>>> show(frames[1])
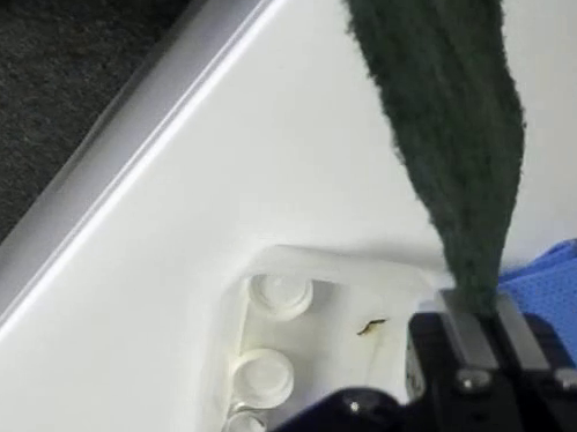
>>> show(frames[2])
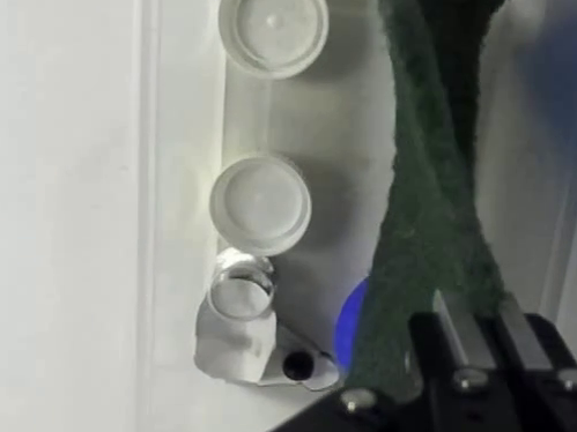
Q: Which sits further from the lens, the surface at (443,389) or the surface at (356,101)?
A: the surface at (356,101)
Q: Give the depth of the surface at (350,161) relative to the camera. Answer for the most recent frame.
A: approximately 10.5 inches
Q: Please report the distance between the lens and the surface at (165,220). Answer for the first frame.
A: approximately 15.7 inches
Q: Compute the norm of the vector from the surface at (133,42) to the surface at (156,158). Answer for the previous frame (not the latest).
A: approximately 37.9 inches
